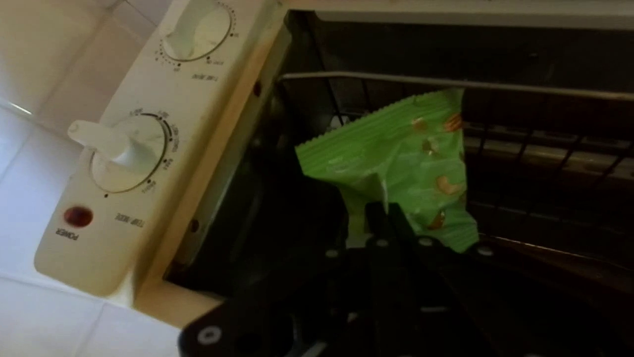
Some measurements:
Distance of the point at (62,33) from camera < 6.4 in? Reply YES or NO.
NO.
At what distance from the camera does the knob panel near (108,212) appear? Report lengths in inches. Round it. Digits only.
7
How far away from the viewer does the point at (396,271) sit? Report lengths in inches. Round it. Digits only.
4
